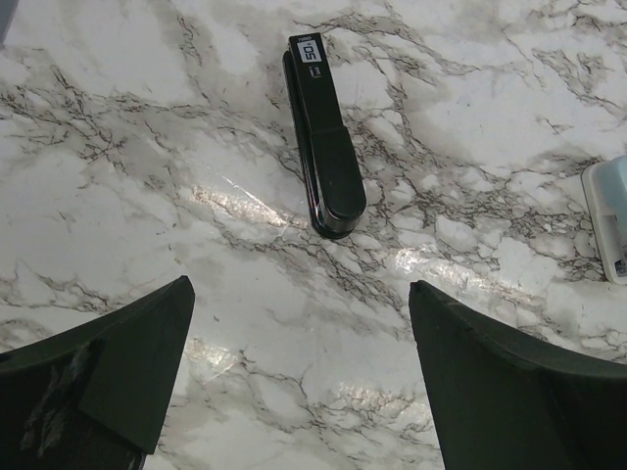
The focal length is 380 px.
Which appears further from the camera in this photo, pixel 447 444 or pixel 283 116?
pixel 283 116

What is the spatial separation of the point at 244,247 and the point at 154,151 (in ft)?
0.336

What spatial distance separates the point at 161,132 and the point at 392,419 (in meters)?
0.297

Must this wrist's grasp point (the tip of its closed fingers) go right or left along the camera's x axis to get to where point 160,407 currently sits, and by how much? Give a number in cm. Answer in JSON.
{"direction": "left", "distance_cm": 4.2}

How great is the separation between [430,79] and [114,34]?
0.836 ft

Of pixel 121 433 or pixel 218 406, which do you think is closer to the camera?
pixel 121 433

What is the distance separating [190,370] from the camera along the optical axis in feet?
0.987

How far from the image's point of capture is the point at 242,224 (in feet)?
0.997

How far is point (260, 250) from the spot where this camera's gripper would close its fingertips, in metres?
0.161

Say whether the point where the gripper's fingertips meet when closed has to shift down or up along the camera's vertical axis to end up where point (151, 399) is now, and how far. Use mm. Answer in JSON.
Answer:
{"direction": "down", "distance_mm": 28}

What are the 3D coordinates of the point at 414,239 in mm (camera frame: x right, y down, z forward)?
(81, 0, 316)

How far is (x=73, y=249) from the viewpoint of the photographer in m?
0.293

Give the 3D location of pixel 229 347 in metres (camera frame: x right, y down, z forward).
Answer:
(-0.068, 0.085, 0.303)

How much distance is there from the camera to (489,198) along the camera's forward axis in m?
0.322

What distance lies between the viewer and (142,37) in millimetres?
297

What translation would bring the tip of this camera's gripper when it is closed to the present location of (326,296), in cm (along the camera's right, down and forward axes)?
(1.5, 2.7, 16.1)

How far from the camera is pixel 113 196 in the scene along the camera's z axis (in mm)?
295

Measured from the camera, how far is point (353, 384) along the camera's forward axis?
1.024 ft

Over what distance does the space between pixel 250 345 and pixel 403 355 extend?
12.5 cm

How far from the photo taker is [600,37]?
33.1 centimetres

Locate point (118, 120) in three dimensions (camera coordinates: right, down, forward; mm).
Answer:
(-154, -92, 296)

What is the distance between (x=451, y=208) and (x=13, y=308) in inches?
13.92

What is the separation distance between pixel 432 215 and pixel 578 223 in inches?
5.18

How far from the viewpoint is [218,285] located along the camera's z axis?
0.302 m
